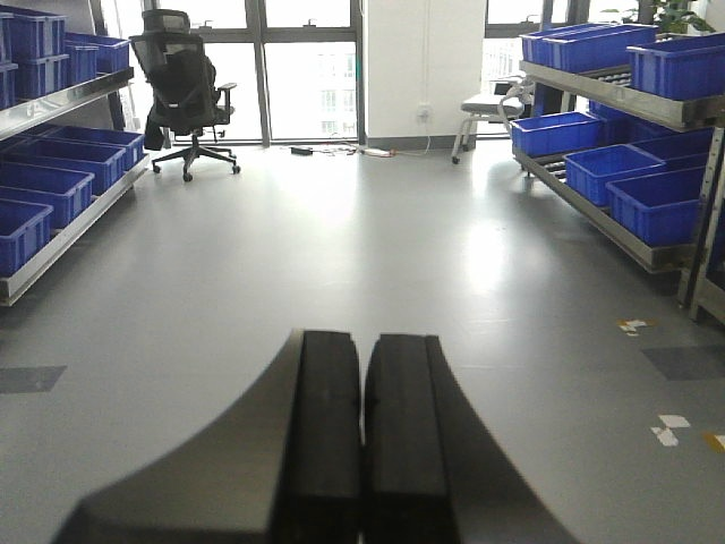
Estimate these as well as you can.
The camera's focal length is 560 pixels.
(1) Tell me: the shelf at pixel (67, 100) or the surface at (230, 355), which is nearer the camera? Answer in a sentence.
Solution: Of the shelf at pixel (67, 100) and the surface at (230, 355), the lower depth value goes to the surface at (230, 355).
(2) For the log: distance between the shelf at pixel (67, 100) and the surface at (536, 270) in cm? Answer in a sentence.
Solution: The straight-line distance between the shelf at pixel (67, 100) and the surface at (536, 270) is 220 centimetres.
(3) Camera distance of the surface at (304, 206) in cm? Tell me briefly.
Solution: The surface at (304, 206) sits 330 centimetres from the camera.
(4) The surface at (461, 184) is how far from the camera in cm? Tell me briefly.
Solution: The scene depth at the surface at (461, 184) is 357 centimetres.
(5) How far do you reckon the surface at (230, 355) is from the surface at (62, 189) in cm? Answer in a sentence.
Solution: From the surface at (230, 355) to the surface at (62, 189) it is 141 centimetres.
(6) So how far away from us is the surface at (62, 189) in this picture in cm? Answer in a sentence.
Solution: The distance from the camera to the surface at (62, 189) is 269 centimetres.
(7) How far back from the lens is the surface at (359, 256) in cm? Answer in a sentence.
Solution: Judging by eye, the surface at (359, 256) is 261 centimetres from the camera.
(8) Q: distance between the surface at (461, 184) and the surface at (304, 206) in cm? Answer in a sentence.
Solution: The distance separating the surface at (461, 184) and the surface at (304, 206) is roughly 103 centimetres.
